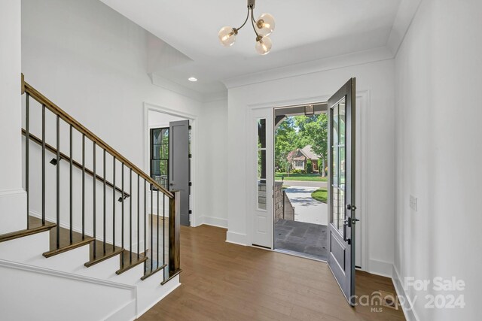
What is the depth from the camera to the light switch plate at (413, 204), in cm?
186.4
